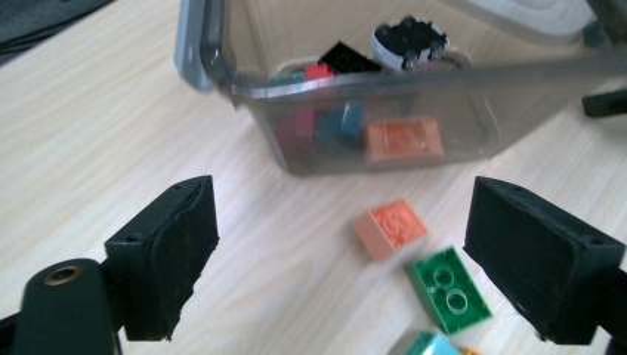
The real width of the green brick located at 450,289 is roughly 36 millimetres.
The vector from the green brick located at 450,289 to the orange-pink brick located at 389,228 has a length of 56 millimetres.
